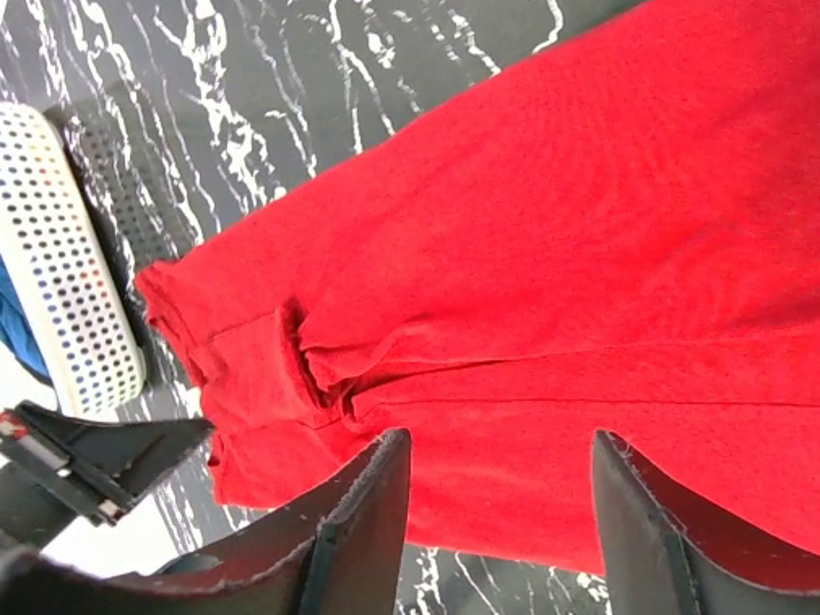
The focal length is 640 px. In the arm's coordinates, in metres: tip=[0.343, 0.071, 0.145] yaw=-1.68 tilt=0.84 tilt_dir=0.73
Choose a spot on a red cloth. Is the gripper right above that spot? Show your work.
Red cloth: pixel (715, 231)
Going straight down, the gripper lands at: (723, 317)
Error right in the picture ≈ -0.006 m
Error up in the picture ≈ 0.033 m
Picture right, in the arm's axes = (cos(yaw), sin(yaw)) = (cos(-1.68), sin(-1.68)) = (-0.109, -0.994)
Picture up, in the arm's axes = (-sin(yaw), cos(yaw)) = (0.994, -0.109)
Move = error right × picture right + error up × picture up = -0.006 × (-0.109, -0.994) + 0.033 × (0.994, -0.109) = (0.033, 0.002) m
Goal = tip + move = (0.343, 0.071) + (0.033, 0.002) = (0.376, 0.073) m
Length of the move = √(0.033² + 0.002²) = 0.033 m
Lined up (within 0.02 m)? 0.033 ≥ 0.02, so no
